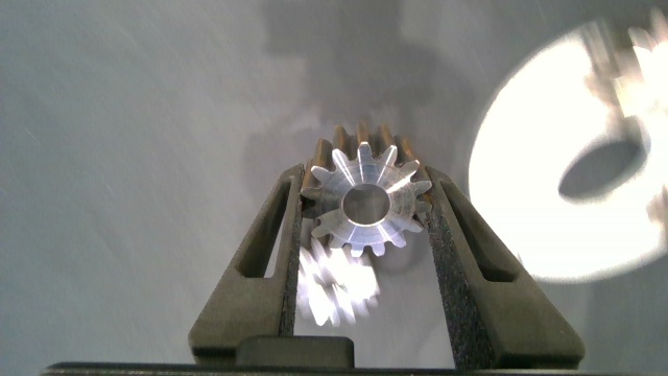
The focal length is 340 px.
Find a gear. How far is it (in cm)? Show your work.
Pixel: (367, 201)
Edges: (370, 148), (372, 248)
Span in pixels = √((372 − 370)² + (248 − 148)²) = 100 px
Real span ≈ 3.4 cm
Distance = focal length × real span / span in pixels = 340 × 3.4 / 100 = 11.6 cm
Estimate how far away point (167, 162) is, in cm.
18.4
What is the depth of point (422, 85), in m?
0.167
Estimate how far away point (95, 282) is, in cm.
22.2
